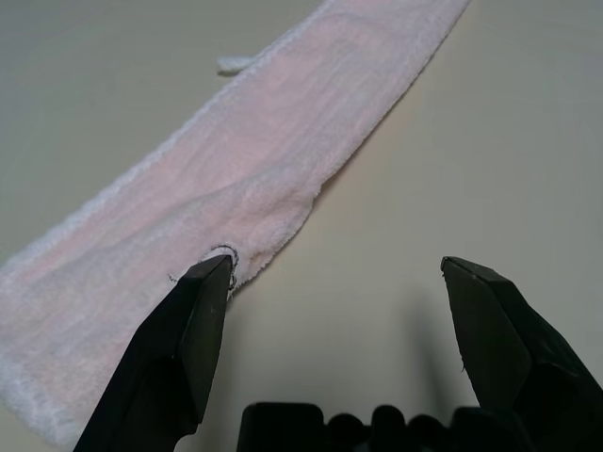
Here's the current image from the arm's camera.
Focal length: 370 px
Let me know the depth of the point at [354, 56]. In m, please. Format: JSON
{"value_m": 0.266}
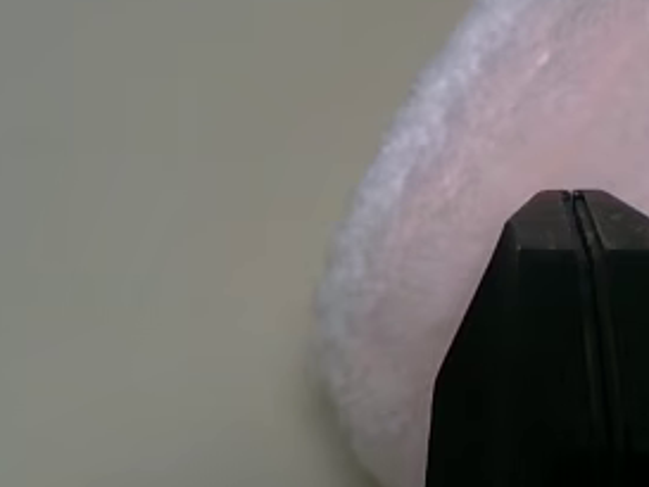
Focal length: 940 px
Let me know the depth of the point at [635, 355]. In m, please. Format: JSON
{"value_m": 0.104}
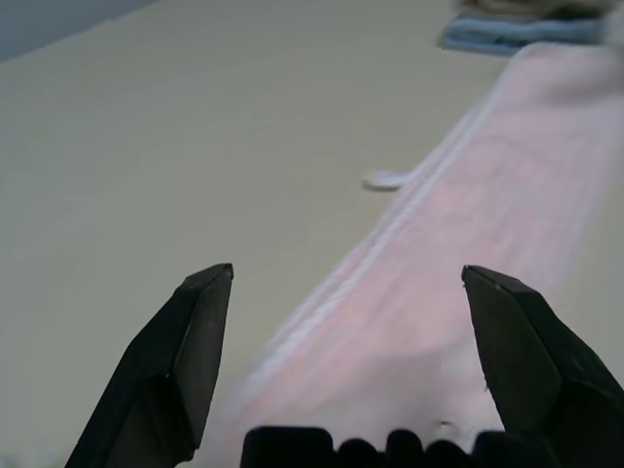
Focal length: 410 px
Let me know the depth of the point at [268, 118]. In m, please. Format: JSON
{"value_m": 0.443}
